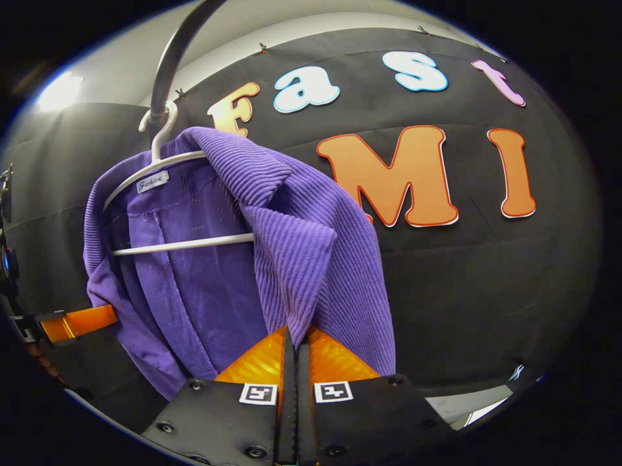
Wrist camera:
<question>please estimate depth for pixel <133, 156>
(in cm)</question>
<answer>17.1 cm.</answer>
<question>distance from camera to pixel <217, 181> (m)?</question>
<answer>About 0.169 m from the camera.</answer>
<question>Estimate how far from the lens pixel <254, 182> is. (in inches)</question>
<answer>Its depth is about 4.6 in.</answer>
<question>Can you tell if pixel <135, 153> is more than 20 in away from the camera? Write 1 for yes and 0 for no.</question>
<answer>1</answer>
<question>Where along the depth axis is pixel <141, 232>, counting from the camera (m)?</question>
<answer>Approximately 0.192 m.</answer>
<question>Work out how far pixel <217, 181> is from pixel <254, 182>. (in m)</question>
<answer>I'd say 0.074 m.</answer>
